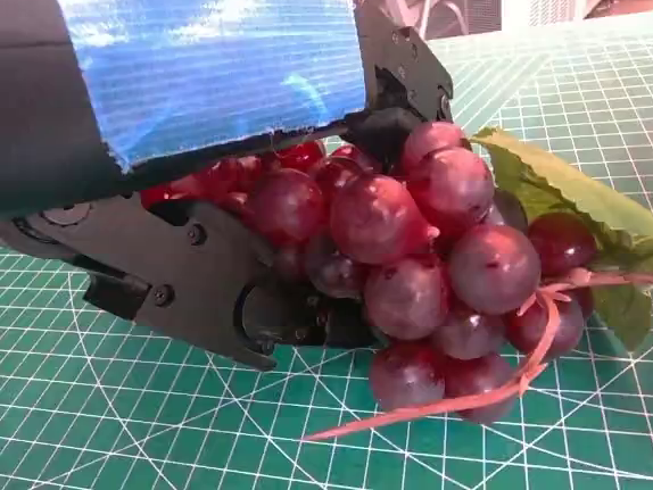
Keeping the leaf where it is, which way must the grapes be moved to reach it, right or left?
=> Right
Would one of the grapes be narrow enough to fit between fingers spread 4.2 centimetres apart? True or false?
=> True
